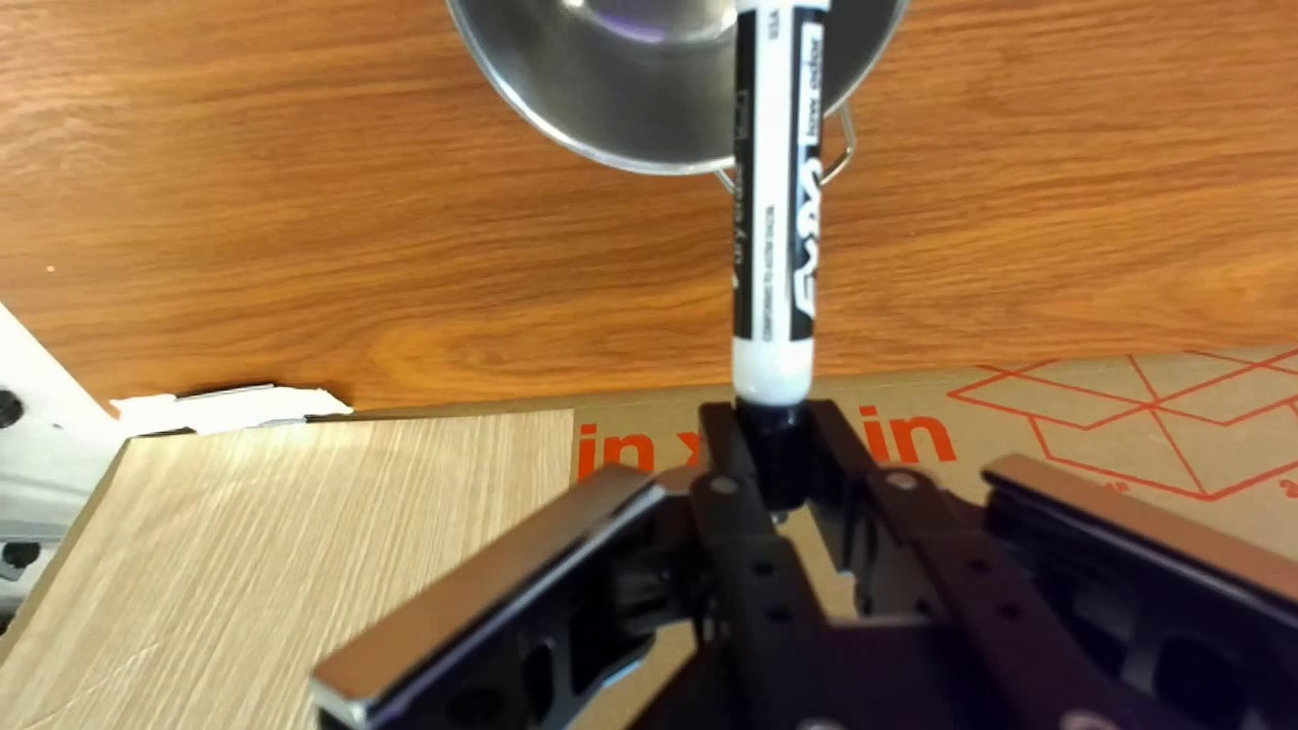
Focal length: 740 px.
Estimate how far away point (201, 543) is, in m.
0.322
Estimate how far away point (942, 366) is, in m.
0.324
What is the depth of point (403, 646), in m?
0.090
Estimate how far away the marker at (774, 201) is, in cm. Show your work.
Real span: about 1.7 cm
Endpoints: (735, 201), (820, 203)
Apparent span = sqrt((820 - 735)^2 + (203 - 201)^2) = 85 px
Distance = focal length * real span / apparent span = 740 * 1.7 / 85 = 14.8 cm
